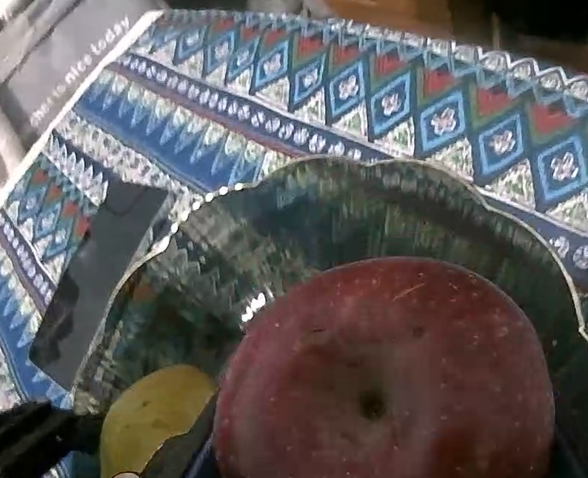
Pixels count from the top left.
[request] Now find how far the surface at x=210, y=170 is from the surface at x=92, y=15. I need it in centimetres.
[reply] Approximately 30.0 cm.
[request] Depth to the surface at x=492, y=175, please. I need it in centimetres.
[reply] Approximately 21.9 cm.
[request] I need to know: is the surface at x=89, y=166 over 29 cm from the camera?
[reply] Yes.
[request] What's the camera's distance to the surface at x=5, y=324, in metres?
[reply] Approximately 0.346 m.
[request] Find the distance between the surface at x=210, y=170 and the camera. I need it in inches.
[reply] Approximately 12.7 in.
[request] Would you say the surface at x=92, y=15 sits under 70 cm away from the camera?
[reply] Yes.
